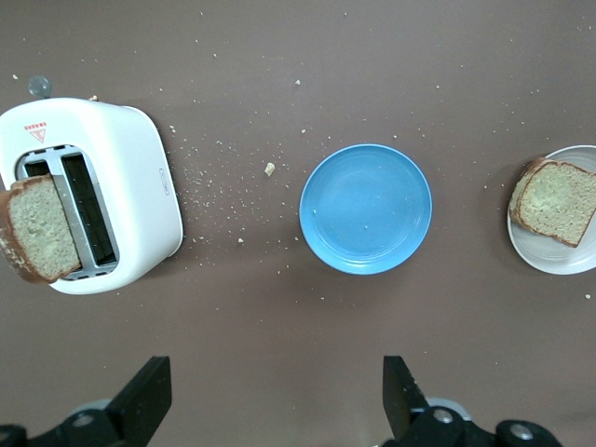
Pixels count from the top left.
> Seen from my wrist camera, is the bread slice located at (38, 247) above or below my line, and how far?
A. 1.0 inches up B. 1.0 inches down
A
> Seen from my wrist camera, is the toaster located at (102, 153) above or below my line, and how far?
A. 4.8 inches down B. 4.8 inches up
B
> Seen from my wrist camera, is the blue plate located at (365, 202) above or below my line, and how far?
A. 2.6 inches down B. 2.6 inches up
B
